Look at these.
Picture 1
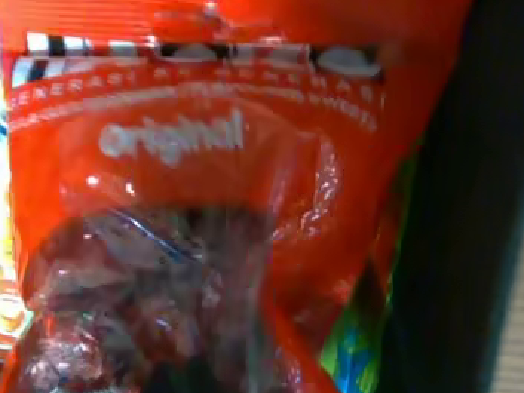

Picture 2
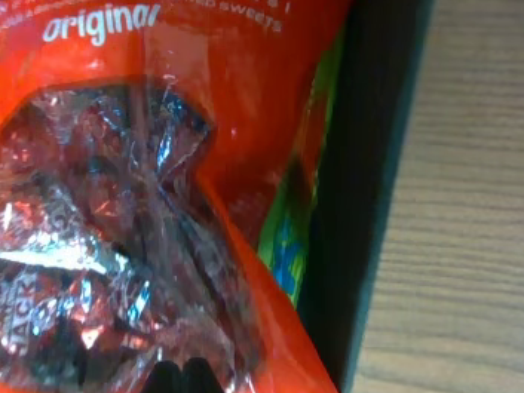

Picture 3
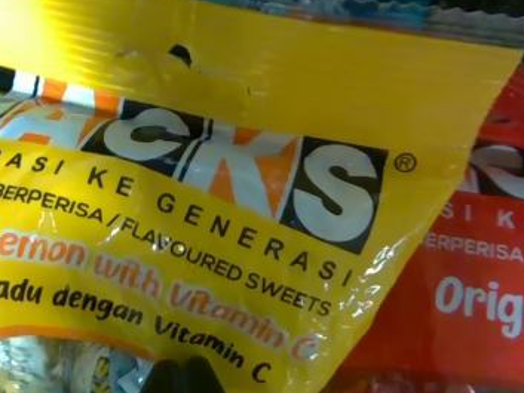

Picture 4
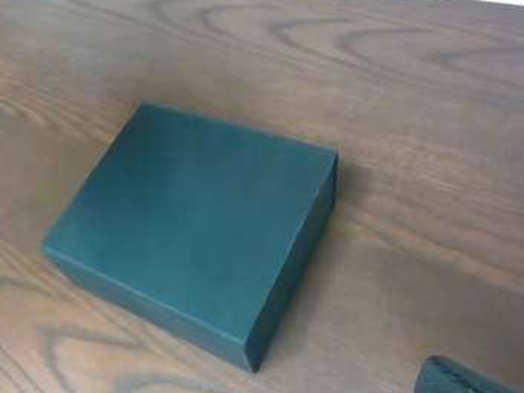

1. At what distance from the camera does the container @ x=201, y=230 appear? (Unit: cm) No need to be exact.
It's roughly 39 cm from the lens.
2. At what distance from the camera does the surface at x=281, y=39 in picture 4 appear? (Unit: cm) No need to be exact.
Estimated at 63 cm.
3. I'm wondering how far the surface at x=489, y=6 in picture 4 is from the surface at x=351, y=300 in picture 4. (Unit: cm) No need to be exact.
Somewhere around 40 cm.
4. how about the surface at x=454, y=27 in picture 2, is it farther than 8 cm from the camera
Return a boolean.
true
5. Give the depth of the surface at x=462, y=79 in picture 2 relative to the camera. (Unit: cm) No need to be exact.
Roughly 19 cm.
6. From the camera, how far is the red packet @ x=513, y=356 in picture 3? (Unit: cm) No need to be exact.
Depth: 9 cm.
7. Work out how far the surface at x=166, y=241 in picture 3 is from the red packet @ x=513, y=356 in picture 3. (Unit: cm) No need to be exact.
Close to 7 cm.
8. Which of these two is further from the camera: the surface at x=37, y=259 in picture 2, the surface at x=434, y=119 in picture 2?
The surface at x=434, y=119 in picture 2 lies farther out.
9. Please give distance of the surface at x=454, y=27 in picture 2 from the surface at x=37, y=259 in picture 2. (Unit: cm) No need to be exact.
They're about 16 cm apart.
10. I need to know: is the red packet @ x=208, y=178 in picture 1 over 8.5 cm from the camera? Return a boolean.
true
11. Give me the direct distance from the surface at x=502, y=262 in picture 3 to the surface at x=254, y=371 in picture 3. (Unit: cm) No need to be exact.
5 cm
